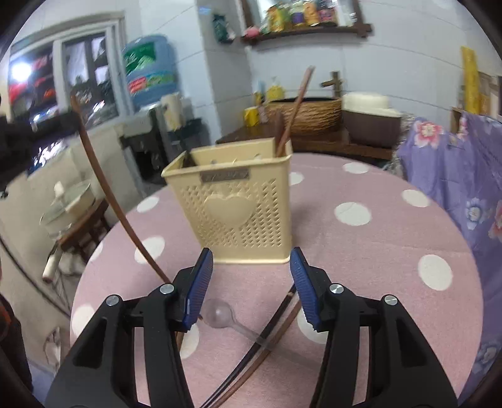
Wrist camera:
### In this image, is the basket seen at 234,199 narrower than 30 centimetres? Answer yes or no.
yes

